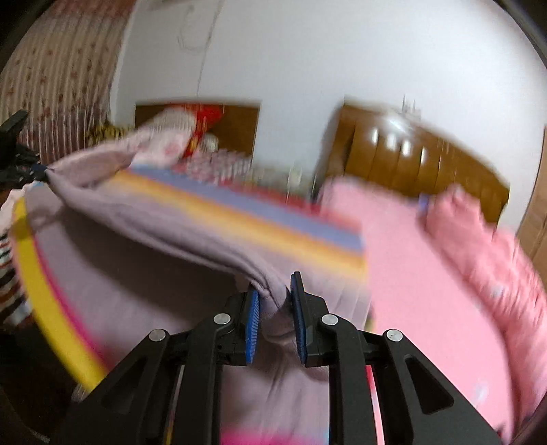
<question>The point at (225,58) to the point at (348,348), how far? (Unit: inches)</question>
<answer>79.3</answer>
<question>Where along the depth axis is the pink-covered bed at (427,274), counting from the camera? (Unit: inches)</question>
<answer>22.4</answer>
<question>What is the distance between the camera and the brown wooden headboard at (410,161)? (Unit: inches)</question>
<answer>48.4</answer>
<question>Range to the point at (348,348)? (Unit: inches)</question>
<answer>2.5</answer>
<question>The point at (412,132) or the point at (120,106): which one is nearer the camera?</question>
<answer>point at (412,132)</answer>
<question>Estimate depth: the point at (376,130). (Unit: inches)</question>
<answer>49.3</answer>
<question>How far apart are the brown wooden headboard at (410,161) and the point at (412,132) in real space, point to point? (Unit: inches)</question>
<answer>9.0</answer>
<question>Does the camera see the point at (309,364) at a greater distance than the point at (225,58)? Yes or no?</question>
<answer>No</answer>
